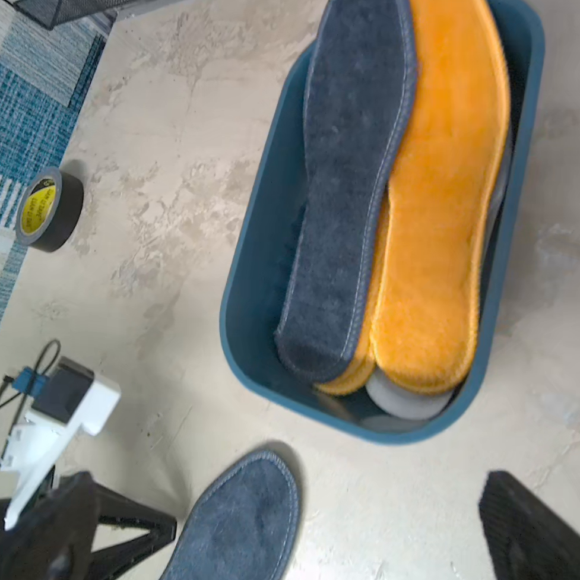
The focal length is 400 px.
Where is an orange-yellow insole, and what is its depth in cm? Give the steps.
Location: (425, 320)
Endpoints: (392, 173), (493, 183)
Size in pixels = √((493 - 392)² + (183 - 173)²) = 101 px
Physical size ≈ 6.1 cm
Distance = focal length × physical size / size in pixels = 400 × 6.1 / 101 = 24.2 cm
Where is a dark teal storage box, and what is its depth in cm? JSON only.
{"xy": [271, 226], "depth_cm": 29.6}
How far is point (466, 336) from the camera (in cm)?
22.8
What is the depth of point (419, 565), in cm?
23.1
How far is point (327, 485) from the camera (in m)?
0.271
